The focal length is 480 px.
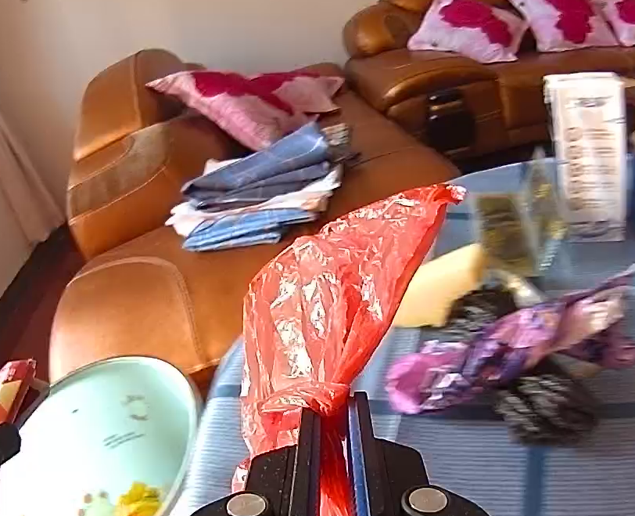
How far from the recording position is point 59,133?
2415mm

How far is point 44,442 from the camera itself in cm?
37.1

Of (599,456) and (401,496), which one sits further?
(599,456)

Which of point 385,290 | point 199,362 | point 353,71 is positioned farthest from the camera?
point 353,71

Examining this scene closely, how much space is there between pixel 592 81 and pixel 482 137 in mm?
1645

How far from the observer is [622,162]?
0.990ft

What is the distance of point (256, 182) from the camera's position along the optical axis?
3.465 ft

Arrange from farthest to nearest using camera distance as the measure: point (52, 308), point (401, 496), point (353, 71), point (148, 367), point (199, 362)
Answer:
point (353, 71)
point (52, 308)
point (199, 362)
point (148, 367)
point (401, 496)

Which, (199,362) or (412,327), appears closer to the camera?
(412,327)

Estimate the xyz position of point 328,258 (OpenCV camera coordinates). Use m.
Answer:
(0.003, 0.000, 0.149)

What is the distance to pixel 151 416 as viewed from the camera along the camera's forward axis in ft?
1.366

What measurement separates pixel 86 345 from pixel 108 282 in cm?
16.9

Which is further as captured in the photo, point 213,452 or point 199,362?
point 199,362

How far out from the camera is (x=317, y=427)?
107 mm

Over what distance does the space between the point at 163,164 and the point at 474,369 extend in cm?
114.7

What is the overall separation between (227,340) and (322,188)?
14.55 inches

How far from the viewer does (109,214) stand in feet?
3.922

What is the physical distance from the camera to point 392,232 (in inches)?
5.90

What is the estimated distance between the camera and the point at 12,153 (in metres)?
2.189

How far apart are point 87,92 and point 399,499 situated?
1785mm

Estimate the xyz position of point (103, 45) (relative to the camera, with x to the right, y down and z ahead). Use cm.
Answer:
(-116.1, -117.0, 227.4)

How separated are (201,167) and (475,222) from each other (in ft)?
3.408

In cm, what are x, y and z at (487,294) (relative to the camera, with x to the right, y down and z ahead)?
(10.4, 2.1, 28.2)
